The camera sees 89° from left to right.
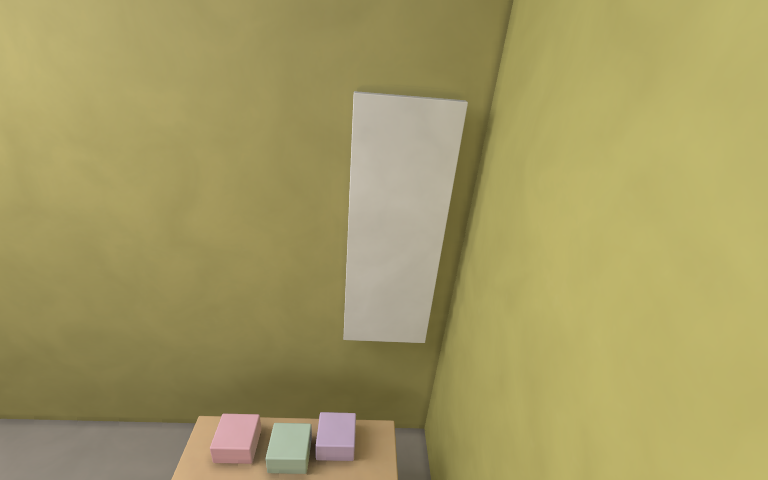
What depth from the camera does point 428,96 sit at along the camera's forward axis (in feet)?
5.13

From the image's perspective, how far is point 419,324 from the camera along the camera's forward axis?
203.2 centimetres

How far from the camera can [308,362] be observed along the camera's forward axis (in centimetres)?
226.6

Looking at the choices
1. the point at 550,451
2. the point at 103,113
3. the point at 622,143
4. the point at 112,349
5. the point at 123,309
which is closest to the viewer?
the point at 622,143

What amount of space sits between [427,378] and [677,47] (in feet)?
6.84

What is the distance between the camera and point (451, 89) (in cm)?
155.2

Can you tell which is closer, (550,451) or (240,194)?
(550,451)

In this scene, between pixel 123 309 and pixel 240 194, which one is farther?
pixel 123 309

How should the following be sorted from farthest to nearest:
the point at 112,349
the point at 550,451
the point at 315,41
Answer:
the point at 112,349 → the point at 315,41 → the point at 550,451

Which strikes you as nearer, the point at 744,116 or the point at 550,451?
the point at 744,116

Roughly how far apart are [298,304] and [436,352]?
2.768 ft

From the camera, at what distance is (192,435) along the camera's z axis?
1783 mm

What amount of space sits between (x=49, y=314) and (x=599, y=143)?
8.497 feet

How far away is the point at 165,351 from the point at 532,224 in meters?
2.08

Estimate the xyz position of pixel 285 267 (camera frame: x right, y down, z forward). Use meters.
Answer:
(-0.491, 0.137, 1.940)

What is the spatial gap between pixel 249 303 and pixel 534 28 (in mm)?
1748

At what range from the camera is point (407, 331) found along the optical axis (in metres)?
2.05

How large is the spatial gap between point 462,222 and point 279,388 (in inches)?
59.16

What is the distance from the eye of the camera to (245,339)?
7.099 ft

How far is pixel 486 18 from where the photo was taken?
4.706 ft

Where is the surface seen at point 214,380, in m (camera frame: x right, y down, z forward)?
(-1.009, 0.836, 2.314)

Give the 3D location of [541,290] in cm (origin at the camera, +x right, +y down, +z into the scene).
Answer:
(43.5, 13.9, 107.4)

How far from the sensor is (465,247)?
1.85 m
